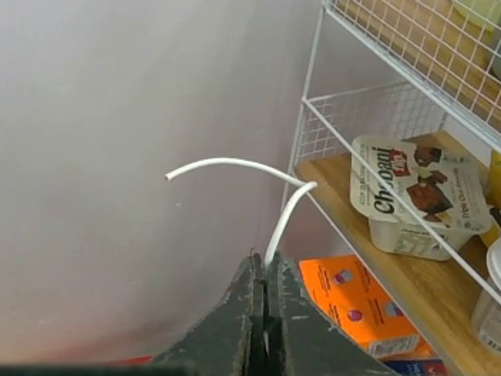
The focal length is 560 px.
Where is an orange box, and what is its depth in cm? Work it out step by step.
Location: (340, 285)
Endpoints: (317, 259), (398, 355)
Span in the image = sqrt((398 - 317)**2 + (355 - 259)**2) = 126 px
Real span ~ 12.4 cm
Depth = focal length * real span / span in the image = 560 * 12.4 / 126 = 55.1 cm
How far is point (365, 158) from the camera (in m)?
0.469
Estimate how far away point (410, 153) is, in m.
0.484
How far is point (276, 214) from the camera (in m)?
0.645
